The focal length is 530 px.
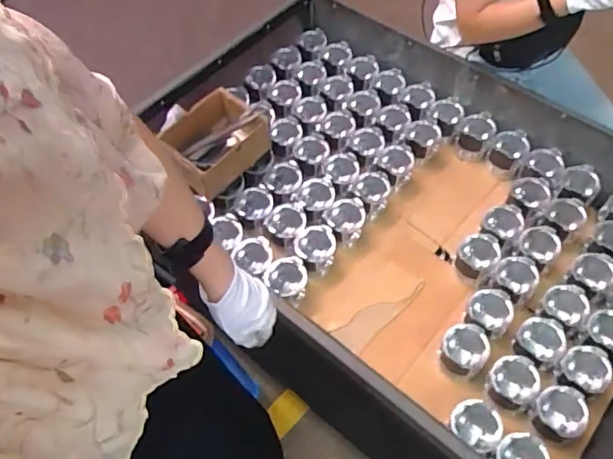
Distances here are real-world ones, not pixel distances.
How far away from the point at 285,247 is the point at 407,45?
60.5cm

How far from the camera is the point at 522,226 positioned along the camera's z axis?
3.560ft

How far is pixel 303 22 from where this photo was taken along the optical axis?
1359mm

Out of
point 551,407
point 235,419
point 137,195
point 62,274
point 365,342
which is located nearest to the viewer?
point 62,274

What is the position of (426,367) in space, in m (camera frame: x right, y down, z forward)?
(0.229, 0.263, 0.999)

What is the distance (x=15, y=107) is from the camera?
7.87 inches

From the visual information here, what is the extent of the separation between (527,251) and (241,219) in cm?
59.2

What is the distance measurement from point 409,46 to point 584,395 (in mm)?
858

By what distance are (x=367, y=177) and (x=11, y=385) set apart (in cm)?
99.5

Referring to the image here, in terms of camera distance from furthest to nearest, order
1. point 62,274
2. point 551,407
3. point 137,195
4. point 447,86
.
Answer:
point 447,86 > point 551,407 > point 137,195 > point 62,274

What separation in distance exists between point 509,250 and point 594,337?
0.746ft

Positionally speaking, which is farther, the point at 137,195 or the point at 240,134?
the point at 240,134

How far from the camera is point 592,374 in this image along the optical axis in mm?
939

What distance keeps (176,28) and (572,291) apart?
148.9 centimetres

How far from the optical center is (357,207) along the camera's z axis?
1117 millimetres

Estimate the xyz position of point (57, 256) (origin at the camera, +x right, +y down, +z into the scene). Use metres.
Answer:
(-0.105, 0.011, 0.221)

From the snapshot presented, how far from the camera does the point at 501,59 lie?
47.35 inches

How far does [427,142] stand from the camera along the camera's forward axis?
1.218 m

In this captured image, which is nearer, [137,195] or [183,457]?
[137,195]

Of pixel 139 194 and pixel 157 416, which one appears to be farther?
pixel 157 416

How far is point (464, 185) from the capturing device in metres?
1.252

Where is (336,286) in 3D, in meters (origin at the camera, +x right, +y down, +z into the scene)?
(0.063, 0.121, 1.104)

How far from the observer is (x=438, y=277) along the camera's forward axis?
44.16 inches
